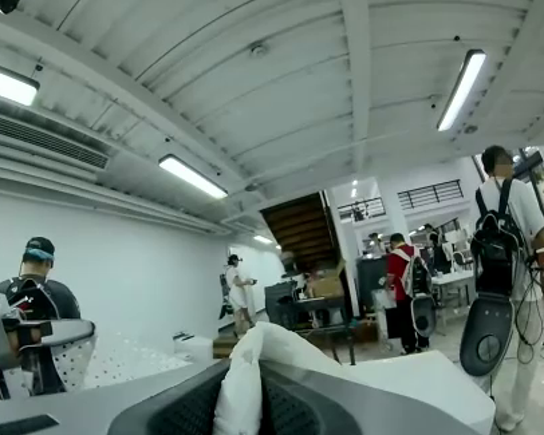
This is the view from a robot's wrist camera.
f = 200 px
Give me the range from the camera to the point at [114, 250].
~219.2 cm.

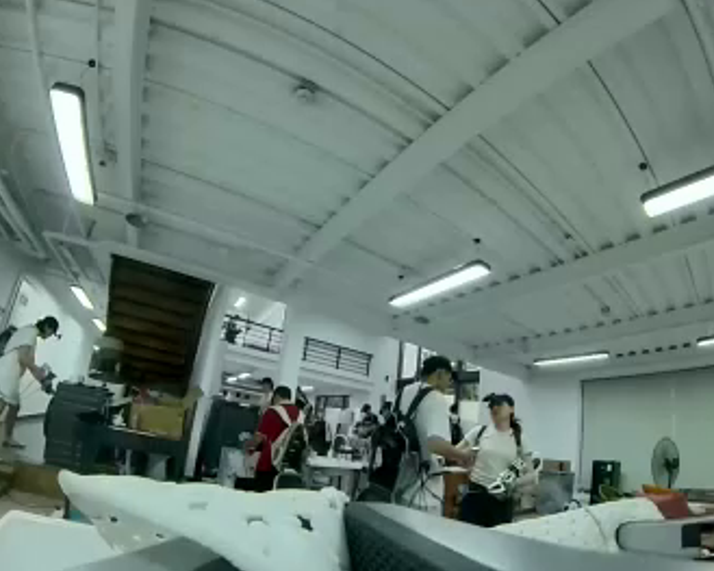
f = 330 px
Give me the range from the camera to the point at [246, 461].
~255.3 cm.

